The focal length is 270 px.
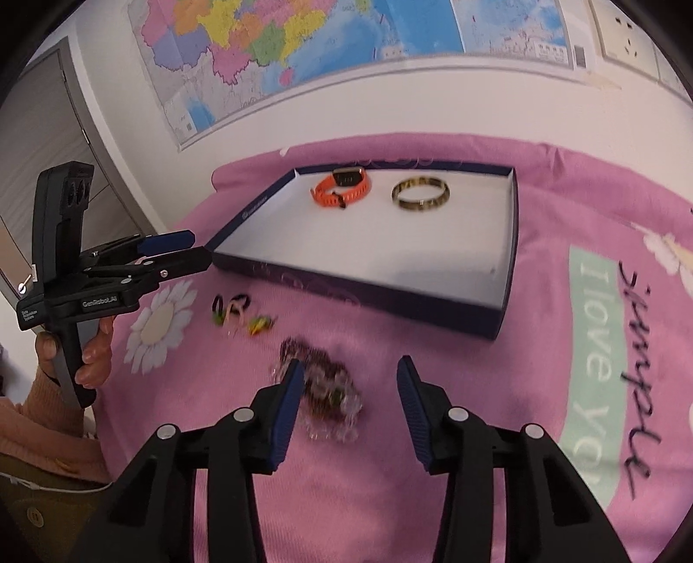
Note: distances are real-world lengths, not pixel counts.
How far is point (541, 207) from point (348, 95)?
0.301 meters

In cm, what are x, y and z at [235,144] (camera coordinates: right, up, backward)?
(-25.6, 35.3, -48.9)

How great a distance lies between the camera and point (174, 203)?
2.964ft

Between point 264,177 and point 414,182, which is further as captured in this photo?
point 264,177

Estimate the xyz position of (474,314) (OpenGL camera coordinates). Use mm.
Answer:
(69, -8, -132)

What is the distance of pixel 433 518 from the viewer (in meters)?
0.089

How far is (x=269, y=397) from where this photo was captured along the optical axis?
0.087m

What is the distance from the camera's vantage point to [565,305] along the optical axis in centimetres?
13.8

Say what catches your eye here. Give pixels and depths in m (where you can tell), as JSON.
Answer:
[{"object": "gold-and-black bangle", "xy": [420, 195]}, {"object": "shallow dark-blue box", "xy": [511, 242]}, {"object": "green text panel", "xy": [594, 346]}, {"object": "orange watch", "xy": [341, 188]}, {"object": "pink sheet", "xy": [433, 497], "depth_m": 0.097}]

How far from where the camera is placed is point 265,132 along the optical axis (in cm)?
42.9

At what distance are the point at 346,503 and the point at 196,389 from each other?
14.5cm

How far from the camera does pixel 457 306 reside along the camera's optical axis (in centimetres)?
13.5

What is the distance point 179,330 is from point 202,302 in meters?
0.039

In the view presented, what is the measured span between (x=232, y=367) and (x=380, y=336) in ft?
0.374

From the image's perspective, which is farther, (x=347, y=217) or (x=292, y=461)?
(x=347, y=217)

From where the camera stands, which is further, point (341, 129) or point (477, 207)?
point (341, 129)

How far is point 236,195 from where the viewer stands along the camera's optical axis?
47.0 cm

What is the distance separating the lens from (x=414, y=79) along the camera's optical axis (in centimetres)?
24.4
